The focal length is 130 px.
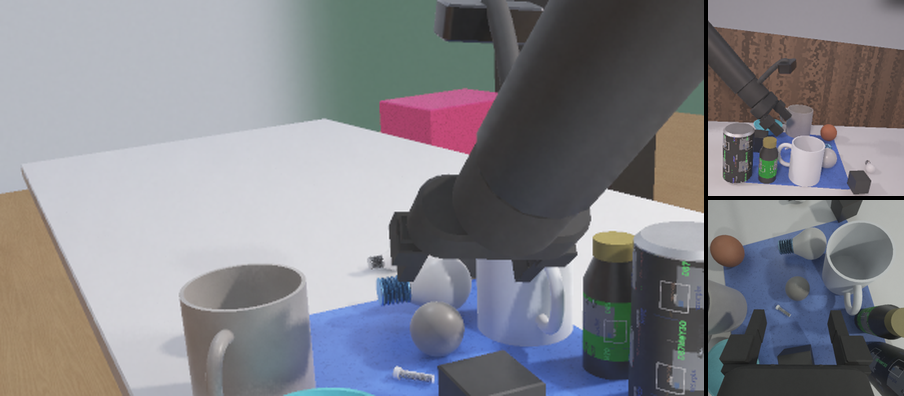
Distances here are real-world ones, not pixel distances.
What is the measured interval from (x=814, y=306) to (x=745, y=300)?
13.5cm

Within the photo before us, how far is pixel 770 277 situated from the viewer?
256 millimetres

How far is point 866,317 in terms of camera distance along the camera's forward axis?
0.182 meters

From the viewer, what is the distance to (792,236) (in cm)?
26.6

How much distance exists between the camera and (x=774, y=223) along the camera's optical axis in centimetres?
27.6

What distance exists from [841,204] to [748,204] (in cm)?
20.2

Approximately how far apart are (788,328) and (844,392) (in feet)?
0.558

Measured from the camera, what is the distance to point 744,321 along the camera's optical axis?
246 mm

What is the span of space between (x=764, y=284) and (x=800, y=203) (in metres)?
0.191

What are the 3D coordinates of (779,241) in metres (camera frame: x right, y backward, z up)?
(-0.046, -0.228, 0.099)

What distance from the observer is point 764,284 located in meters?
0.255

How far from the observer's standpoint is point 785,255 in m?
0.261

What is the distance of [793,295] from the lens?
0.211 m

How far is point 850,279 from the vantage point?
6.08 inches

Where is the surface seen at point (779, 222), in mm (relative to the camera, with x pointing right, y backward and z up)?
(-57, -275, 159)

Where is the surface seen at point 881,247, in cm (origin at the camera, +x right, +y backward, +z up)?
(9.8, -17.7, 6.6)
